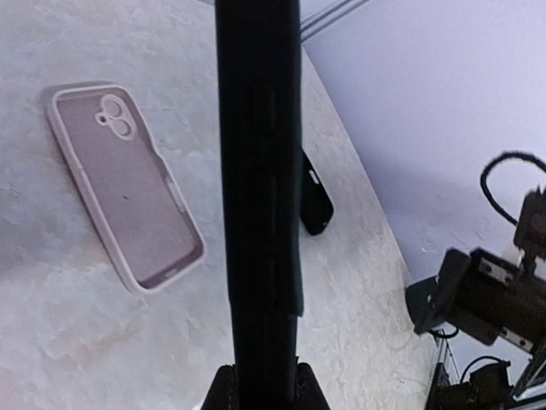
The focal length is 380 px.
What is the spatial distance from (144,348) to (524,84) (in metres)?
0.753

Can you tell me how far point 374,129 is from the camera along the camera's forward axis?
764 mm

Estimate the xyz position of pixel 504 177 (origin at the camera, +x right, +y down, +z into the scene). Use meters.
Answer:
(0.459, -0.050, 0.654)

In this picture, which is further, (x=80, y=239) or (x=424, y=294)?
(x=424, y=294)

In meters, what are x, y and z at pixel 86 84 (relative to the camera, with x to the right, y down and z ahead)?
(-0.142, -0.092, 0.255)

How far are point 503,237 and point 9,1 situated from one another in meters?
0.854

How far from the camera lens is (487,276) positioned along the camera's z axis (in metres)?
0.276

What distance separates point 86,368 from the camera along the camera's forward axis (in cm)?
18.3

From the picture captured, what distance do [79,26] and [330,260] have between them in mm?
376

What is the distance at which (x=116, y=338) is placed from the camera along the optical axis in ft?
0.678

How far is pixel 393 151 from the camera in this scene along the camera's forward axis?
757 millimetres

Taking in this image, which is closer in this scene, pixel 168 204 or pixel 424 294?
pixel 168 204

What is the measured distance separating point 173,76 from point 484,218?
649 millimetres

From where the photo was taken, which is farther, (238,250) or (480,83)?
(480,83)

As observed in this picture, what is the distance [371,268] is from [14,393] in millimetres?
501

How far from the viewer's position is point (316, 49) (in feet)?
2.582

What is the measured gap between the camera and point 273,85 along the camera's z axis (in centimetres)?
5.1

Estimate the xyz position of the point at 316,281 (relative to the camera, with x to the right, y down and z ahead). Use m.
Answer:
(0.049, 0.085, 0.416)

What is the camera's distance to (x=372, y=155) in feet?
2.533

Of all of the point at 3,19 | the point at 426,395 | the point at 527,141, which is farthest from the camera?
the point at 527,141

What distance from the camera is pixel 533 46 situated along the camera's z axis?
1.865 feet

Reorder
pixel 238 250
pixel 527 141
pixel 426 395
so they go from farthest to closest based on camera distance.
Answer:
pixel 527 141 → pixel 426 395 → pixel 238 250

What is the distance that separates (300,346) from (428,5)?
0.680 m
